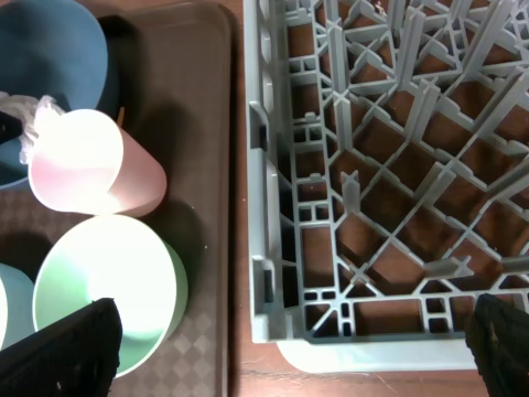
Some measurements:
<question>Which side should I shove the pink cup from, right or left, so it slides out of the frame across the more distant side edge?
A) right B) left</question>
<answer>B) left</answer>
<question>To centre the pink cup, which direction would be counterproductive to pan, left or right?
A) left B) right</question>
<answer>B) right</answer>
